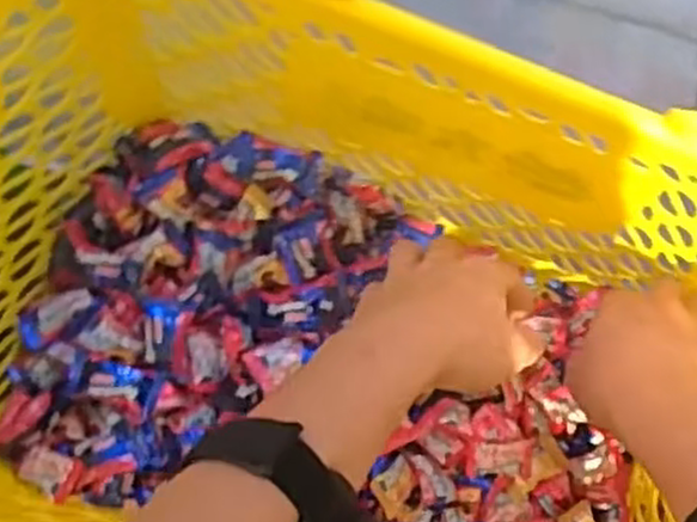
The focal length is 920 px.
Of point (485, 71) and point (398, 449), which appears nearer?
point (485, 71)

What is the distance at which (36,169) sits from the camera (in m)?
0.520

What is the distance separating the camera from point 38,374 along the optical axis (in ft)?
1.832

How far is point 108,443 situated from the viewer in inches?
21.53

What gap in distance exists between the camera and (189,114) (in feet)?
1.972

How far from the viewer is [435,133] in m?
0.516

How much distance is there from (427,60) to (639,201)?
15.2 centimetres

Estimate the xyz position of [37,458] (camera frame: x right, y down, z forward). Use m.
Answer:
(-0.173, 0.114, 0.548)

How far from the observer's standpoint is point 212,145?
0.601m

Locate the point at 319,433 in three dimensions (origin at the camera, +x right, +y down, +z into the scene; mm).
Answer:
(-9, 66, 350)

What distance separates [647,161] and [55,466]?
1.207 feet

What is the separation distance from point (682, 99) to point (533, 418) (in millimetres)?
935

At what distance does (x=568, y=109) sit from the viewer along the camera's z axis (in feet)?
1.476

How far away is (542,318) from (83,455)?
0.994 feet

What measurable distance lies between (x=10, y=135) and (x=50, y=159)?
50mm

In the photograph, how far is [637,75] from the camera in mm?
1358

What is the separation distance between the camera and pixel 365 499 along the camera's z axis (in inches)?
21.88

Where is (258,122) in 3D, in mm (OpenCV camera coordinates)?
(-50, -81, 578)

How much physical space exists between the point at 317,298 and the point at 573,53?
0.903 m
